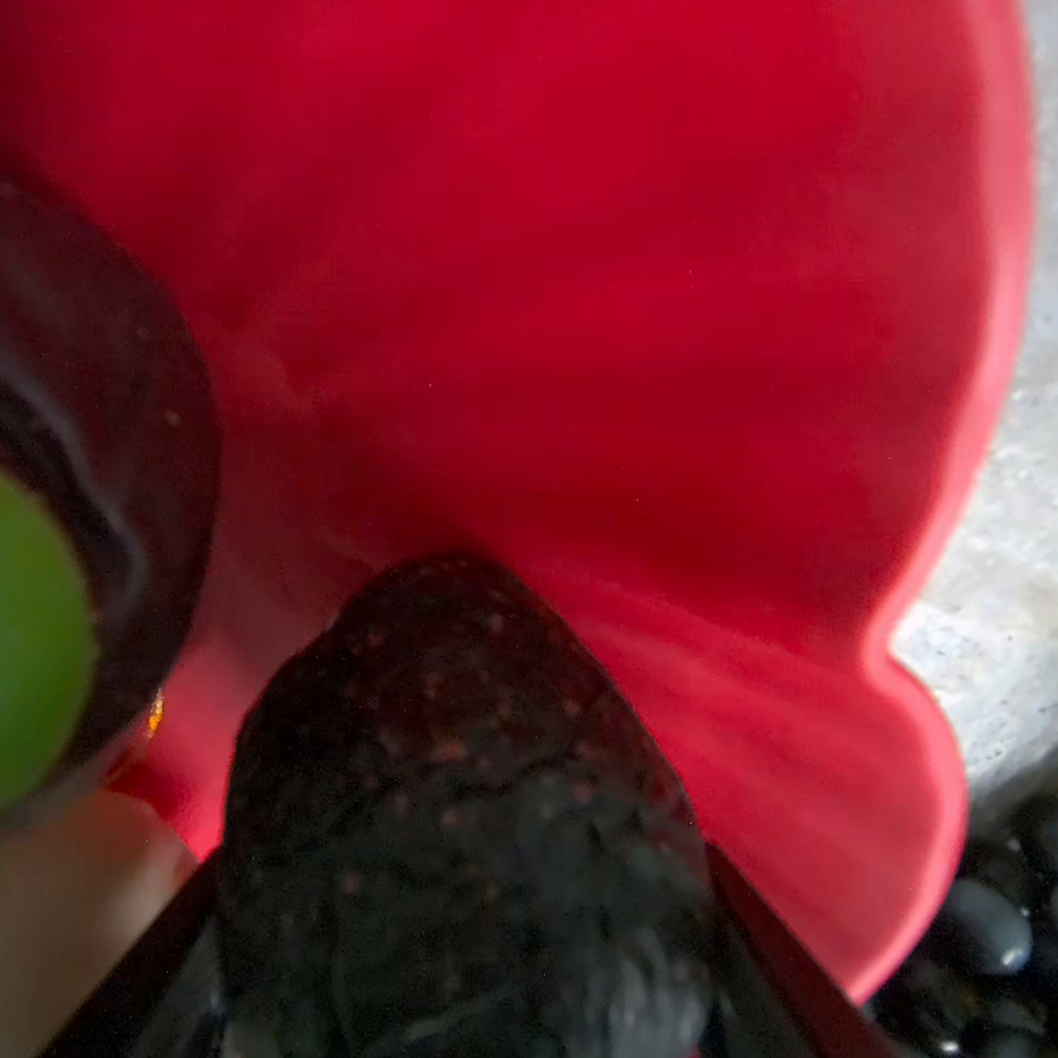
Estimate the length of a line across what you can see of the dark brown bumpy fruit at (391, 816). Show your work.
True size ≈ 4.7 cm
Opposite edges: (226, 816), (696, 816)
Apparent size = 696 - 226 = 470 px
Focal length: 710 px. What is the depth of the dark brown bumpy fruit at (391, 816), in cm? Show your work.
Depth = focal length · true size / apparent size = 710 · 4.7 / 470 = 7.1 cm
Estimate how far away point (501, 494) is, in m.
0.087
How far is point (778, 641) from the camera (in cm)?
6.9
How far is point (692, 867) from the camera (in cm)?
6.8
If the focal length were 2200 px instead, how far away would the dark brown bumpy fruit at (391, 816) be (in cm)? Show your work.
Depth = focal length · true size / apparent size = 2200 · 4.7 / 470 = 22.0 cm
